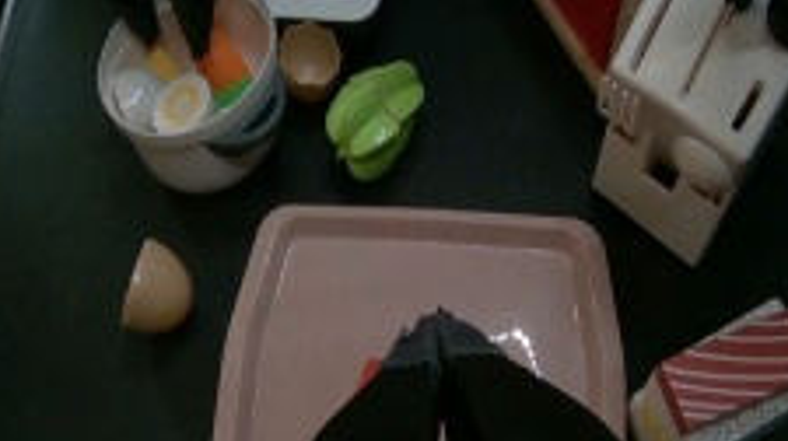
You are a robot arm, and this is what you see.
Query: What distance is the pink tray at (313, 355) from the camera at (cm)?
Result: 30.6 cm
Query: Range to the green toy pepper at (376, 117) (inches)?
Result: 13.2 in
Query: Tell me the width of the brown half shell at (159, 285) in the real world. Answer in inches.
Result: 1.2 in
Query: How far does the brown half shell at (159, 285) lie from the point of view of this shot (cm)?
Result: 29.5 cm
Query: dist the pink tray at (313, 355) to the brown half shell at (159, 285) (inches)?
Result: 3.4 in
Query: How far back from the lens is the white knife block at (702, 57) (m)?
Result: 0.235 m
